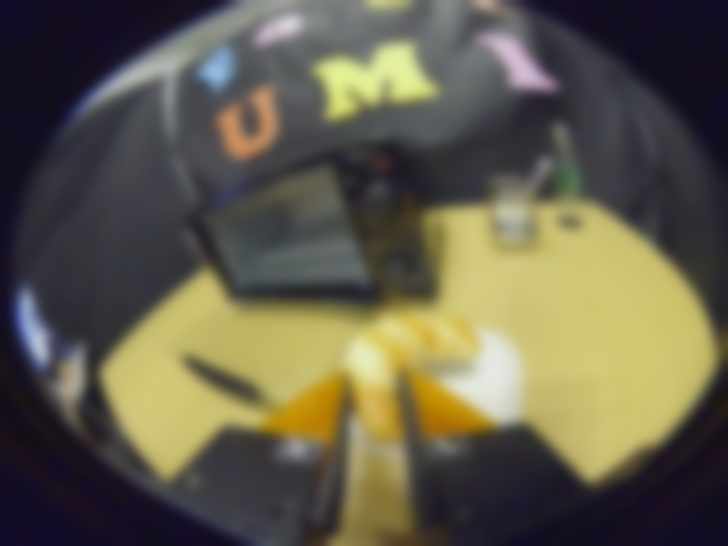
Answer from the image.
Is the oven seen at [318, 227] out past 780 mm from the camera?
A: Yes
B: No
B
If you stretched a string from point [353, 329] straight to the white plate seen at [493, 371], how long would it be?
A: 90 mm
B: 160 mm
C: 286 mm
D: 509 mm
B
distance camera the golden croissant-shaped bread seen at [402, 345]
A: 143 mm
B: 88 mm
A
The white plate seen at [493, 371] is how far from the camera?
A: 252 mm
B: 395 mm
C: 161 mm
C
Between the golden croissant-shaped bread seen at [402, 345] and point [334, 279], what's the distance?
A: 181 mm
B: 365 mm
A
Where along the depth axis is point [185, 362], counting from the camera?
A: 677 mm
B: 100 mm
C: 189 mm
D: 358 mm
C
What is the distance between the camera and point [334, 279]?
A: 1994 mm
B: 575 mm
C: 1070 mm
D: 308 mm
D
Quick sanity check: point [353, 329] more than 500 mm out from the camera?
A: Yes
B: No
B
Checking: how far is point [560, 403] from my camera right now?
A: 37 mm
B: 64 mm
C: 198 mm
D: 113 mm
D
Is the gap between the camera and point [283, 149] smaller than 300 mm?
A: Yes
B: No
B
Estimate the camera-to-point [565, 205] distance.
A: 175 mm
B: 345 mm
B
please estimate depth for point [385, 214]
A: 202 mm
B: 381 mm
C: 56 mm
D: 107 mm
A
